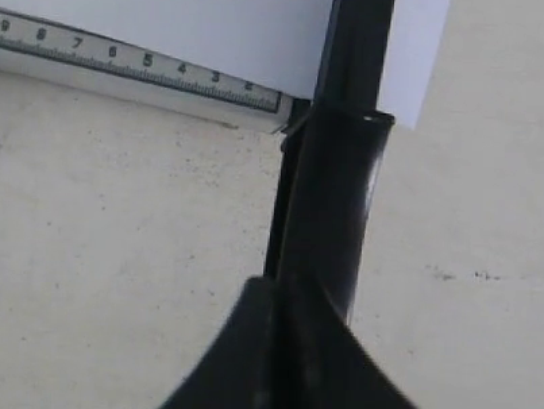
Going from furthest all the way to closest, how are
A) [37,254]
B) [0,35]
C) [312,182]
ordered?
1. [37,254]
2. [0,35]
3. [312,182]

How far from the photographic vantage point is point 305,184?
0.158 metres

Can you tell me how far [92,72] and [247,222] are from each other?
7.5 centimetres

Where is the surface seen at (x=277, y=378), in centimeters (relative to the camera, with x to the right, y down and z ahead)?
(0.1, 2.3, 9.1)

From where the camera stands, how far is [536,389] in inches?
9.53

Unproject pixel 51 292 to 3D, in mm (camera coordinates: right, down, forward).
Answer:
(-72, 28, 225)

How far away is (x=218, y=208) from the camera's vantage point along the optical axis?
230 millimetres

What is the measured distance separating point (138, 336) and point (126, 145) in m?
0.064

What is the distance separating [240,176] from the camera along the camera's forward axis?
23.1cm

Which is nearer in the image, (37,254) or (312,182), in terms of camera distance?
(312,182)

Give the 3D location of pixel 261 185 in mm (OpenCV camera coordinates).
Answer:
(-4, -7, 232)

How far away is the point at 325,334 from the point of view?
0.313 feet

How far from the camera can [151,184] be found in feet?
0.748

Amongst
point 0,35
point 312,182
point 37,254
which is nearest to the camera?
point 312,182

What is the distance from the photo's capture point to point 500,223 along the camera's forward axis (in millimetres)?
241

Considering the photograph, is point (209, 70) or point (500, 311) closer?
point (209, 70)

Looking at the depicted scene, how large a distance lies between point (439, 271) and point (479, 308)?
0.019m

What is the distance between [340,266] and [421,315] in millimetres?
92

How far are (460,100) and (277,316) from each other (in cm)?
16.4

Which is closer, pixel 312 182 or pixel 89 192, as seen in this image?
pixel 312 182

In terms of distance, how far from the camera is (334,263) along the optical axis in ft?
0.514

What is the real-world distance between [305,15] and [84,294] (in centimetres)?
11.6

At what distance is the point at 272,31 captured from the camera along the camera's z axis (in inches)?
7.59
